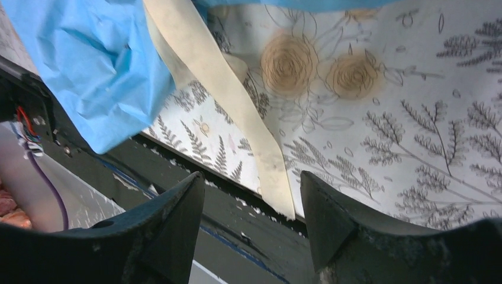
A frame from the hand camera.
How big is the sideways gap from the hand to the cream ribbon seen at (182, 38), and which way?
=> left: 3.8 centimetres
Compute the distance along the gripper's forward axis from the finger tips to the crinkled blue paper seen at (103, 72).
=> approximately 6.4 centimetres
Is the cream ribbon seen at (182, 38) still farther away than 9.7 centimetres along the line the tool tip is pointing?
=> no
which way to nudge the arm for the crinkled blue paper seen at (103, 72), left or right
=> left
